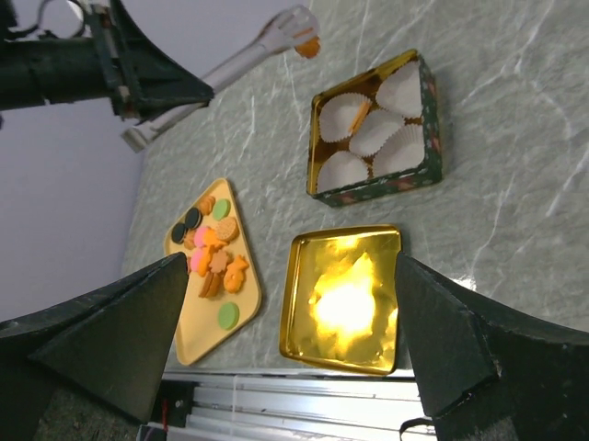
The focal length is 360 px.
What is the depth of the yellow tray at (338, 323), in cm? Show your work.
True span ≈ 17.8 cm
Opposite edges: (336, 368), (344, 228)
Apparent span = √((344 − 336)² + (368 − 228)²) = 140 px
Distance = focal length × true span ÷ apparent span = 360 × 17.8 ÷ 140 = 45.8 cm
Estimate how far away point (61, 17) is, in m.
0.79
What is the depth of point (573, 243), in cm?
32.8
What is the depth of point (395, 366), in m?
0.39
